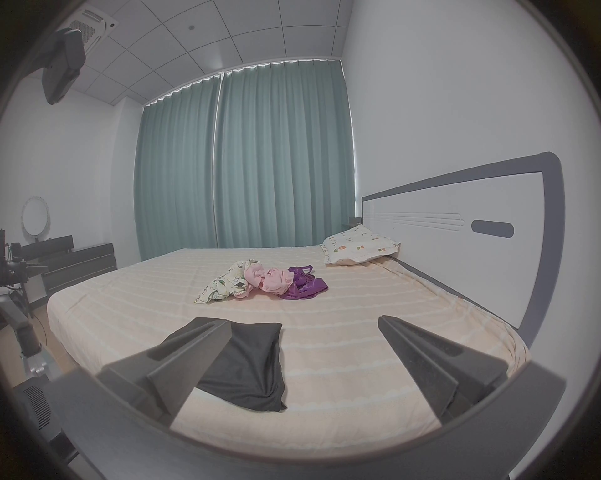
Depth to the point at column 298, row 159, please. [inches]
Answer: The estimated depth of the point at column 298, row 159 from the camera is 69.4 inches.
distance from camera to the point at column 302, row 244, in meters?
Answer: In this image, the depth of the point at column 302, row 244 is roughly 1.923 meters.
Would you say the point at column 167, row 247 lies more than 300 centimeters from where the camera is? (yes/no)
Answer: no
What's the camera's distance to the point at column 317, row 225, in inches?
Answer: The point at column 317, row 225 lies at roughly 74.6 inches from the camera.
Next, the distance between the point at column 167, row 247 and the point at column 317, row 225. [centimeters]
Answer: distance from the point at column 167, row 247 to the point at column 317, row 225 is roughly 217.4 centimeters
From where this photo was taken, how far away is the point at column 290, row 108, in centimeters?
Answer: The point at column 290, row 108 lies at roughly 165.8 centimeters from the camera.
